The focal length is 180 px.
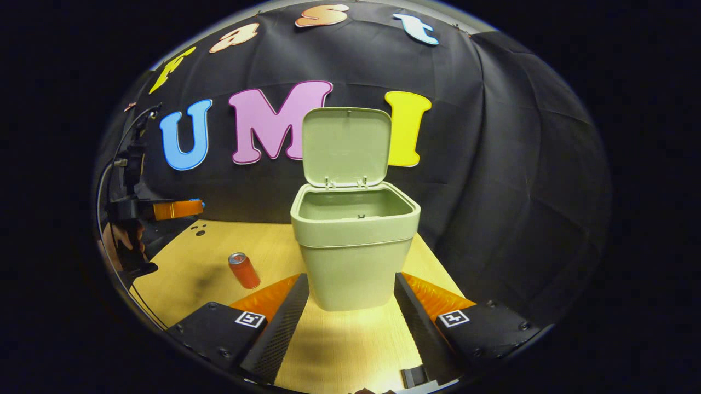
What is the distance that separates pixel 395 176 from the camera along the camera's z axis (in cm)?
63.3

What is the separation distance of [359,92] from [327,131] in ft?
0.83

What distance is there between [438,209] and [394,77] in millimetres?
649

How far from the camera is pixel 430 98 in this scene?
1.500ft

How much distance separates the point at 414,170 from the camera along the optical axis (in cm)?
62.3

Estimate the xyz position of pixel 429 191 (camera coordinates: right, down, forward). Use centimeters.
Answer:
(33.4, -5.7, 68.6)

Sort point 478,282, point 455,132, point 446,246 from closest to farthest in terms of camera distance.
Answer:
1. point 455,132
2. point 478,282
3. point 446,246

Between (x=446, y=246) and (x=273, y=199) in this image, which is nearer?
(x=273, y=199)

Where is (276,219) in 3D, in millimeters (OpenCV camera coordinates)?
(-332, 78, 740)

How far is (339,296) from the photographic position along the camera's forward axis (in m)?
0.32

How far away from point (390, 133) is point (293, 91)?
348mm

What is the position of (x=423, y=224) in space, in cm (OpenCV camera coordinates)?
(35.0, 11.0, 78.3)

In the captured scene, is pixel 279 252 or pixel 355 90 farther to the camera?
pixel 279 252

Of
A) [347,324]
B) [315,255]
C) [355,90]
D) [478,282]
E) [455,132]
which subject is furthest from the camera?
[478,282]

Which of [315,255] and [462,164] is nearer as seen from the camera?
[315,255]

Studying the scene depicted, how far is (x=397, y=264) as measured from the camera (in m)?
0.30

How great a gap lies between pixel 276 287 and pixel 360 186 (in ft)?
1.11

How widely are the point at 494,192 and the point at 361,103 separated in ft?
2.04

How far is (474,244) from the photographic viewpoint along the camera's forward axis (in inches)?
24.81

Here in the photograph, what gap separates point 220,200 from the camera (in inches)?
25.03

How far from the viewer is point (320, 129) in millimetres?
336

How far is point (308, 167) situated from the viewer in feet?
1.25

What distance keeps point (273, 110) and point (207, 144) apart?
307mm
